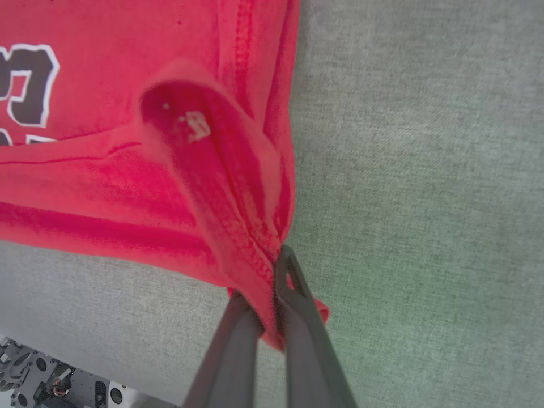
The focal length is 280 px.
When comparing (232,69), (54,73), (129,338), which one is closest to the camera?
(232,69)

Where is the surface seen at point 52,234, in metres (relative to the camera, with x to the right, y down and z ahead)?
(-0.114, 0.016, 0.141)

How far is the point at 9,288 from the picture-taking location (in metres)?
0.176

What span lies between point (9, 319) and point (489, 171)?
0.296 metres

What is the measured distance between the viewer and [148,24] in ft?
0.369

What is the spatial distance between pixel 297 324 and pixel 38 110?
0.502 feet

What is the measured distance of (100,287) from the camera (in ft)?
0.500

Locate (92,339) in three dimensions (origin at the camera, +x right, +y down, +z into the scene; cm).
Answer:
(-10.9, 8.2, 16.4)

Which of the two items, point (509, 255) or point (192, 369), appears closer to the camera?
point (509, 255)

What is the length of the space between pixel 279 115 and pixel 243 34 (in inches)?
1.18

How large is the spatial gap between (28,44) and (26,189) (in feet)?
0.230

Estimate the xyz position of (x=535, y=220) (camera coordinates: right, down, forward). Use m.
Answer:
(0.095, 0.006, 0.098)

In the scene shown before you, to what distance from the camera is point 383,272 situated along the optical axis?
4.42 inches

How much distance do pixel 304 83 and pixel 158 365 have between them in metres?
0.162

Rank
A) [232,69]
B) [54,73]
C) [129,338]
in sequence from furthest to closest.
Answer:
[129,338] > [54,73] > [232,69]

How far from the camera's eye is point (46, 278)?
16.3 centimetres

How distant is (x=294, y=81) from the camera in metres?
0.110

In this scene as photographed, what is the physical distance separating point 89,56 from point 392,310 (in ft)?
0.557

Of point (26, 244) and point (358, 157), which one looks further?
point (26, 244)

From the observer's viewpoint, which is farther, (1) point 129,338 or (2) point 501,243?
(1) point 129,338

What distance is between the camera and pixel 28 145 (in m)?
0.133

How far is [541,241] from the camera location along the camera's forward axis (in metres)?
0.099

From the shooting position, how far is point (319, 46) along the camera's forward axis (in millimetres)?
107
